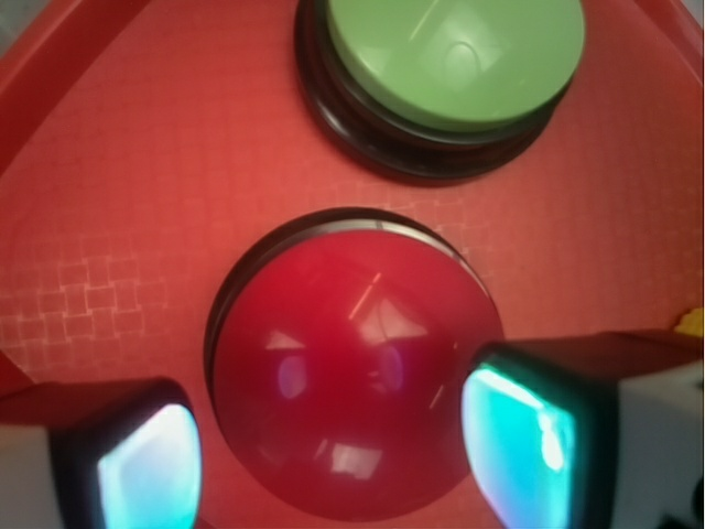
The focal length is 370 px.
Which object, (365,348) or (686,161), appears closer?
(365,348)

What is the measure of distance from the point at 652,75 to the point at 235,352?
0.179m

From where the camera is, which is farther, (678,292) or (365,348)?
(678,292)

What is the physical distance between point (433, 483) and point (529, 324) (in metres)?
0.064

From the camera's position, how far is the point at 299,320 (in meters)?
0.082

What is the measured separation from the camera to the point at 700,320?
0.387 ft

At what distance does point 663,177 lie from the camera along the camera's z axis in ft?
0.410

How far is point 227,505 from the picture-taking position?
114mm

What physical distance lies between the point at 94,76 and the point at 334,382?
12.1 centimetres

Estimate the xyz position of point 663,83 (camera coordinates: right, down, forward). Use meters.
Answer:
(0.129, -0.073, 0.126)

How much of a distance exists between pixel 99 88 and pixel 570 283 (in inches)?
6.66

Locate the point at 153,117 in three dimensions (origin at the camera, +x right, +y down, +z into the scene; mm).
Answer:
(-57, -48, 112)

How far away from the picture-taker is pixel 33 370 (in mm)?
109

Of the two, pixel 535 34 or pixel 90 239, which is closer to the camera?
pixel 535 34

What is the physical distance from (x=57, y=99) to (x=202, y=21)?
0.175 ft

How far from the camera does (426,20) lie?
3.43 inches

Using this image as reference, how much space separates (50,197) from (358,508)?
12.7 cm

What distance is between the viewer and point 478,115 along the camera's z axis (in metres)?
0.088

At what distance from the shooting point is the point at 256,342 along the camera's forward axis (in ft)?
0.269

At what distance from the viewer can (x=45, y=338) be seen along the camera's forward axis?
10.9cm

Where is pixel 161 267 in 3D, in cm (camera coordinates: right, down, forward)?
(-5.4, -0.1, 11.2)
